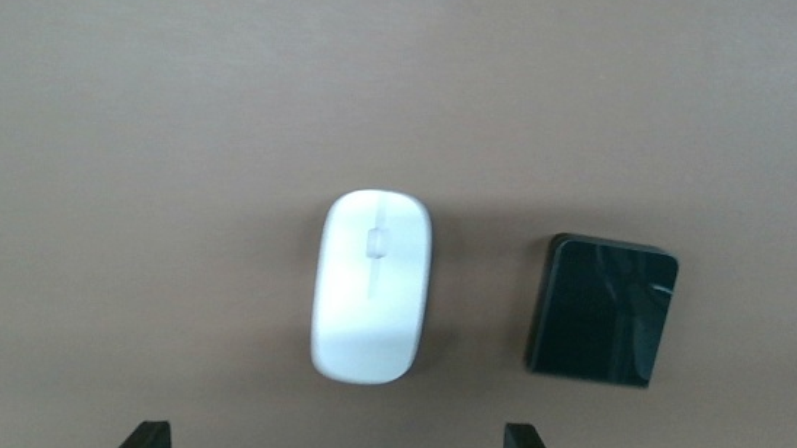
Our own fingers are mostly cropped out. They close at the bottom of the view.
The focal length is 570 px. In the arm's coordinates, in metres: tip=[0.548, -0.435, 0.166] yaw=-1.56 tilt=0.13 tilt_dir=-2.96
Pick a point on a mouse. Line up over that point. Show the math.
Mouse: at (374, 259)
Going straight down, the gripper lands at: (348, 276)
Offset right in the image ≈ 0.014 m
Offset up in the image ≈ 0.009 m
Image right, in the arm's axes = (cos(yaw), sin(yaw)) = (cos(-1.56), sin(-1.56)) = (0.011, -1.000)
Image up, in the arm's axes = (-sin(yaw), cos(yaw)) = (1.000, 0.011)
Move = offset right * image right + offset up * image up = 0.014 * (0.011, -1.000) + 0.009 * (1.000, 0.011) = (0.009, -0.014) m
New position = tip + move = (0.548, -0.435) + (0.009, -0.014) = (0.557, -0.449) m
Length of the move = sqrt(0.009^2 + (-0.014)^2) = 0.017 m
Lined up already (within 0.02 m)? 0.017 < 0.02, so yes
